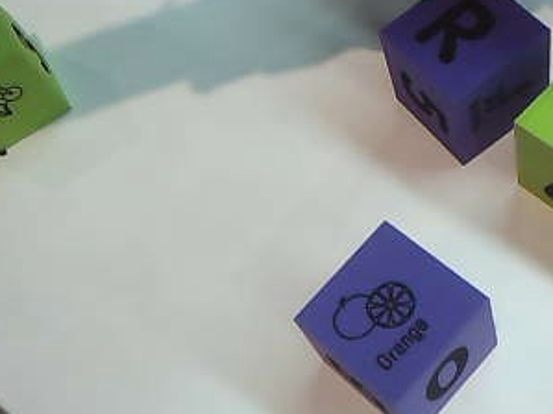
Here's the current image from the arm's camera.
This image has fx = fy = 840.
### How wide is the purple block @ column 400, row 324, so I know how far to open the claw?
Approximately 6.7cm.

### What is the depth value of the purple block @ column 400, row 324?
Approximately 30.1cm.

